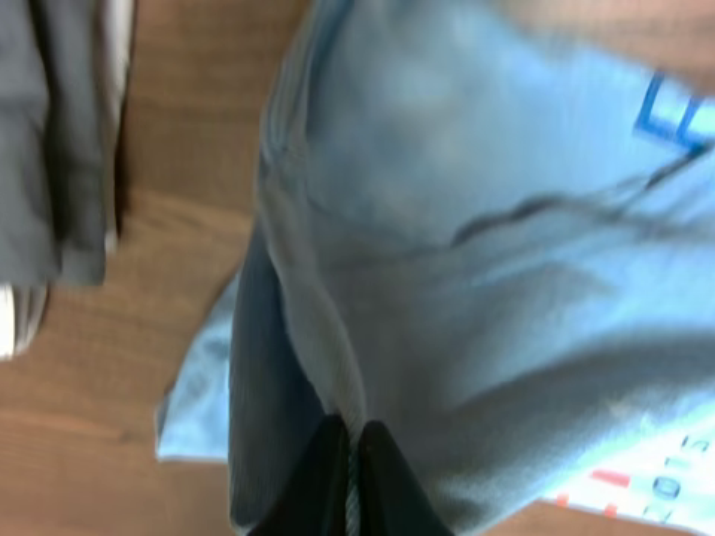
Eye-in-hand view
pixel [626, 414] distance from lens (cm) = 21.6
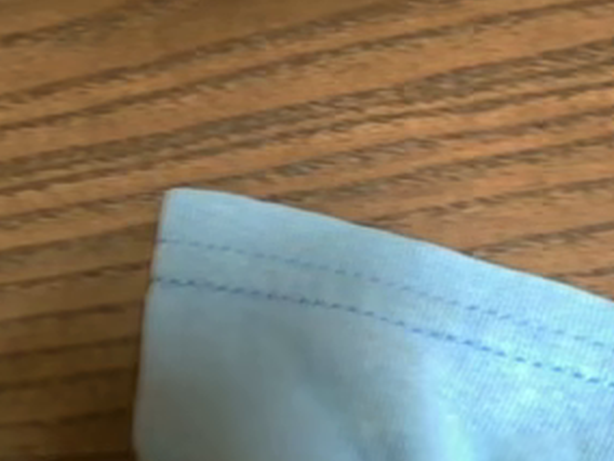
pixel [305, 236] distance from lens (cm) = 11.2
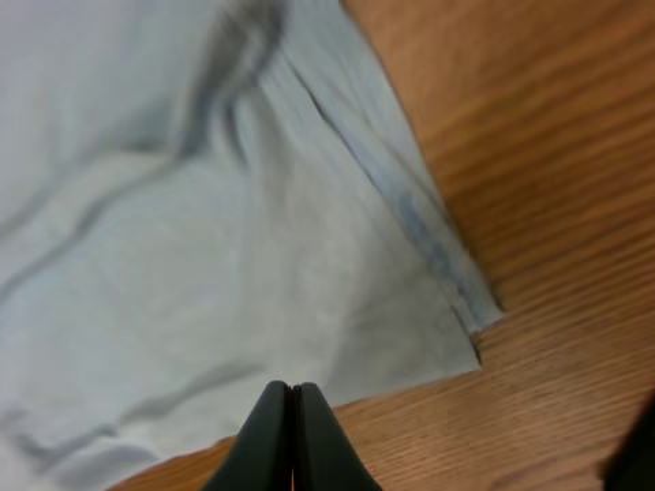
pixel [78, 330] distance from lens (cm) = 24.3
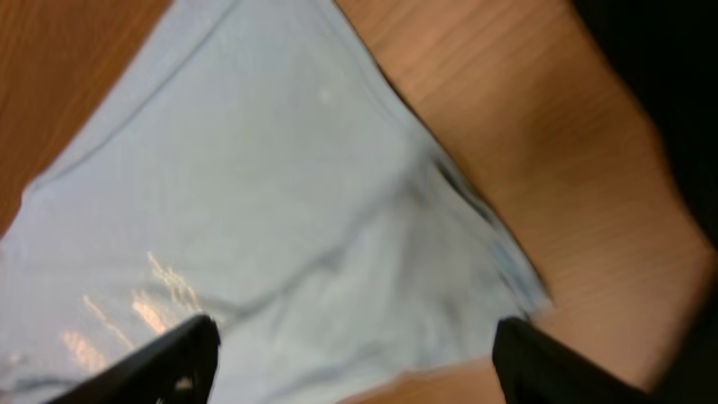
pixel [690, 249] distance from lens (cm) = 18.9
